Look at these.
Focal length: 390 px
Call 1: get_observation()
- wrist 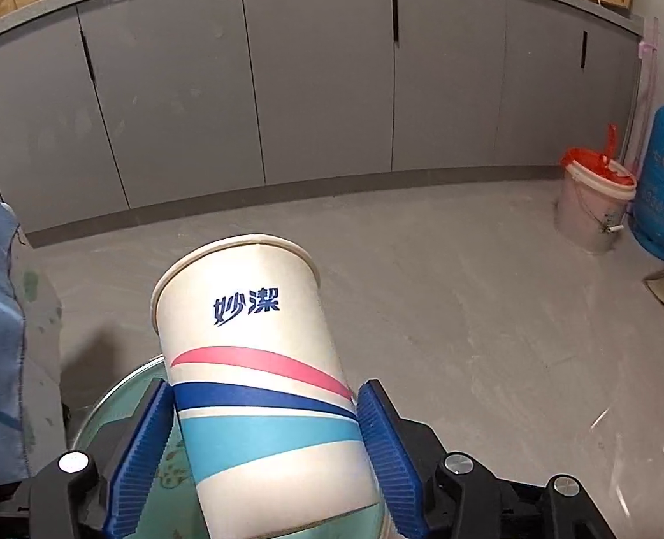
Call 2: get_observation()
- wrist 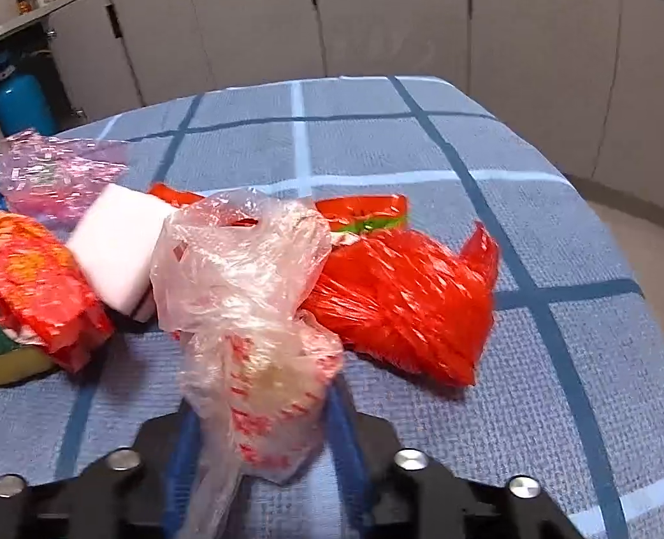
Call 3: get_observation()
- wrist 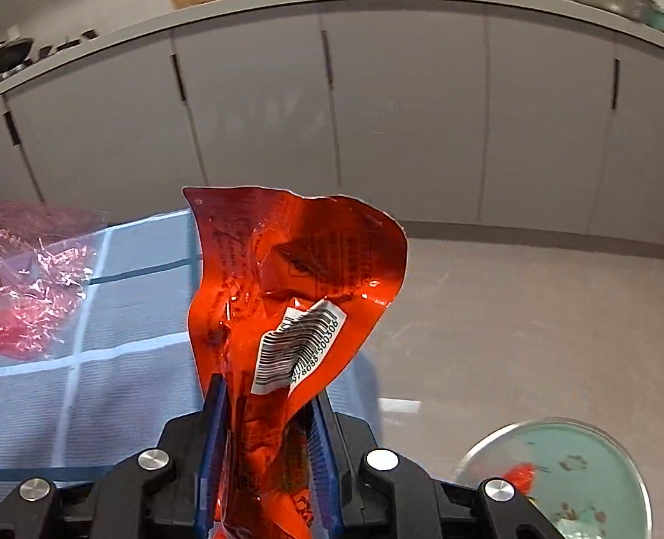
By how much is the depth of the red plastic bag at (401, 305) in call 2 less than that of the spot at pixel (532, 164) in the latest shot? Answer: 875 millimetres
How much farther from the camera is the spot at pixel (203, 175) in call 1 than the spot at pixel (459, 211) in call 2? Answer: 866 millimetres
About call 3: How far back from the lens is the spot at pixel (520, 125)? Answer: 949 millimetres
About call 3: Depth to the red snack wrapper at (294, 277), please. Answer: 96 millimetres
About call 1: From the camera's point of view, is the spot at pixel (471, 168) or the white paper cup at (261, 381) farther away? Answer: The spot at pixel (471, 168)
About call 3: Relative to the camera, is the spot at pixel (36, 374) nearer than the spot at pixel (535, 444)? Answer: Yep
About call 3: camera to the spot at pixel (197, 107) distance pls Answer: 1043 millimetres
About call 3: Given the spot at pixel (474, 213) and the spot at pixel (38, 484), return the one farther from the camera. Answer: The spot at pixel (474, 213)
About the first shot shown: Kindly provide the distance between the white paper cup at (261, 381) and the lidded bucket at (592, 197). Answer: 1199 millimetres
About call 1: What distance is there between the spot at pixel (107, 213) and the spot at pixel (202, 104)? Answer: 456 millimetres
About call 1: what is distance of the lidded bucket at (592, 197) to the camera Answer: 962 millimetres
